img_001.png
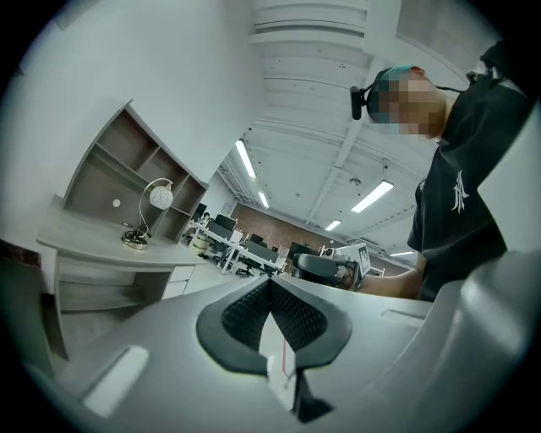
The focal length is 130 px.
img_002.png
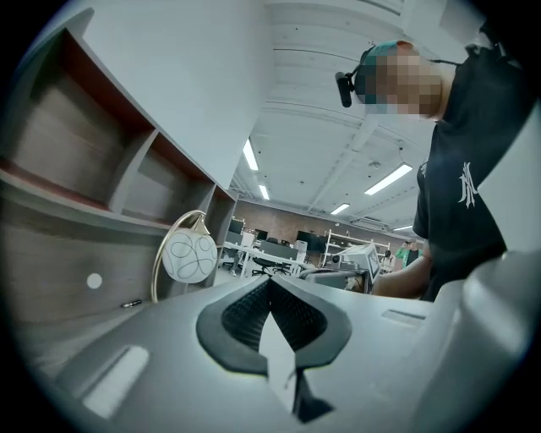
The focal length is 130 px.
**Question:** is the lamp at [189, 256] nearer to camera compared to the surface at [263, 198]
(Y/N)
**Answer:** Y.

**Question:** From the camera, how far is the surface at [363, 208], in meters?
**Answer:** Approximately 4.17 metres.

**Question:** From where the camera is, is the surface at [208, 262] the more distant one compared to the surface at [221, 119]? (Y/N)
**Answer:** N.

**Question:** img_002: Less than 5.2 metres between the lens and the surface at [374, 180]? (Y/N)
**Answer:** Y.

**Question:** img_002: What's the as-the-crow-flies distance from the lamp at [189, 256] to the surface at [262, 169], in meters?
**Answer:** Approximately 3.66 metres.

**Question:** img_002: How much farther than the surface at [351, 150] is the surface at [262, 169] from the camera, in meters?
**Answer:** Approximately 1.86 metres.

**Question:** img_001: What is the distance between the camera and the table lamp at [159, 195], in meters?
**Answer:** Approximately 0.56 metres.

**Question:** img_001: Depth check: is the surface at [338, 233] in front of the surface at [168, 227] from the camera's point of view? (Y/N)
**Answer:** N.

